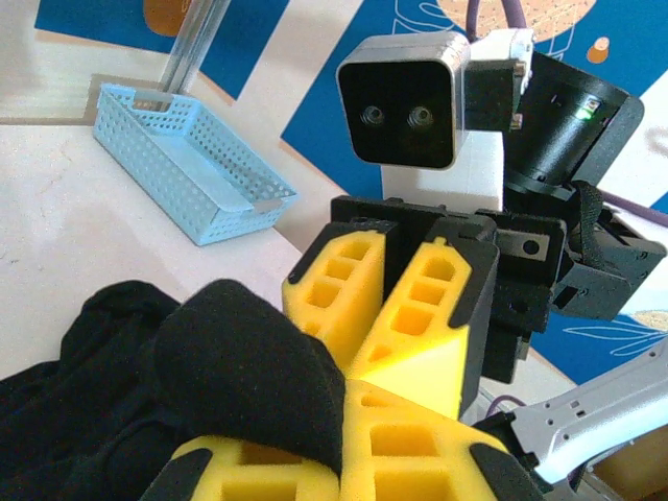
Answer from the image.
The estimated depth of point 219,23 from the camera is 739 millimetres.
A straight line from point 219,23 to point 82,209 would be 436 millimetres long.
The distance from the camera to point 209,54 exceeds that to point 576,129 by 571 millimetres.
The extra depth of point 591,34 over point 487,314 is 431 millimetres.
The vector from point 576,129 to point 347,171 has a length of 558 millimetres.
